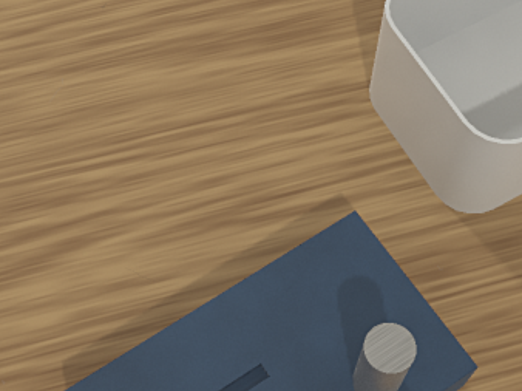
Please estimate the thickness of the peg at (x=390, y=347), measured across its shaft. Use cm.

1.8

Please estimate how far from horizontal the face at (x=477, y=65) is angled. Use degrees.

0

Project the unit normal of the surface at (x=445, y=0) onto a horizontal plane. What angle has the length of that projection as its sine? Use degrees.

90

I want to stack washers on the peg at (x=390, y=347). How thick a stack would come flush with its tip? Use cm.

4.6

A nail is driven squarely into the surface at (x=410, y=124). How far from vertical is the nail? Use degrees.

90

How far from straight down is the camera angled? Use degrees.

27

